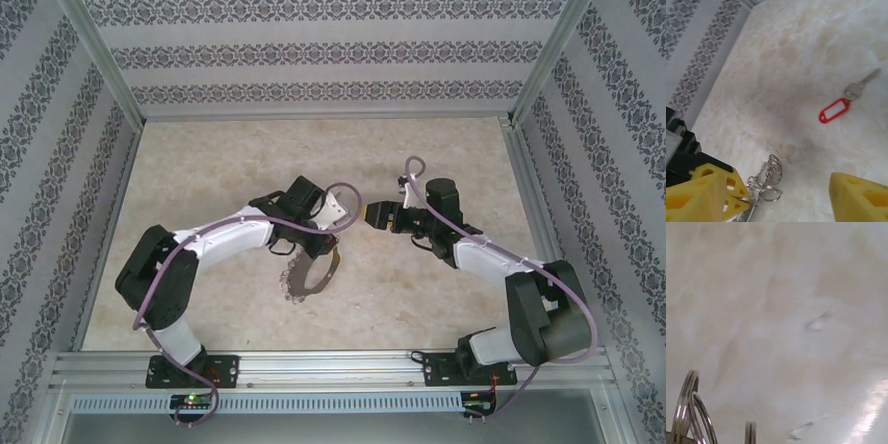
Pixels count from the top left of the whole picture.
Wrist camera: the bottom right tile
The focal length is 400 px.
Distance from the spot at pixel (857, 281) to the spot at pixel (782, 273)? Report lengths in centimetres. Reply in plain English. That's roughly 3.9cm.
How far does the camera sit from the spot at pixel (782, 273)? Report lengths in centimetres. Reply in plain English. The spot at pixel (782, 273) sits about 19.1cm away.
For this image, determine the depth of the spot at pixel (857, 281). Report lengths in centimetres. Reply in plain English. Roughly 20.2cm.
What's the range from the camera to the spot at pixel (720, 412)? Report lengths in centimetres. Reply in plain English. Roughly 17.1cm.
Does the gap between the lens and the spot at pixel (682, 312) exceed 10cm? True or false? True.
